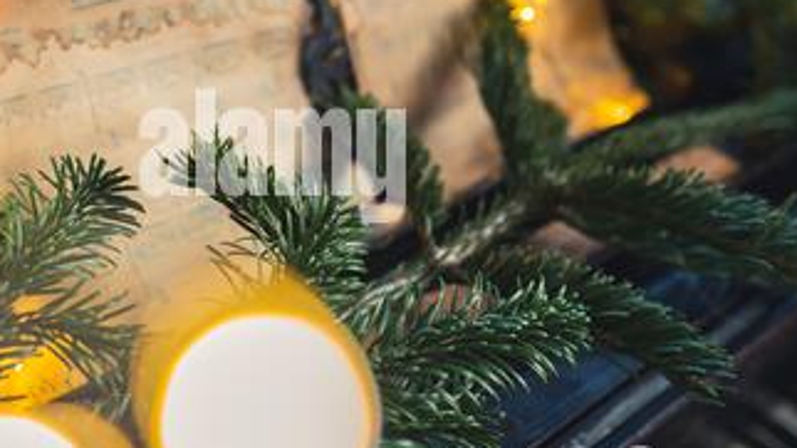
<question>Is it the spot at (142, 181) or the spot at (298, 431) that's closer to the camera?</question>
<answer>The spot at (298, 431).</answer>
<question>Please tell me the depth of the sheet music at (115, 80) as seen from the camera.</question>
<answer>66.5 centimetres.</answer>
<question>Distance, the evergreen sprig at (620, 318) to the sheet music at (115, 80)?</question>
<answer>24.5 centimetres.</answer>
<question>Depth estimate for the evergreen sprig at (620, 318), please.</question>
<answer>59.3 centimetres.</answer>
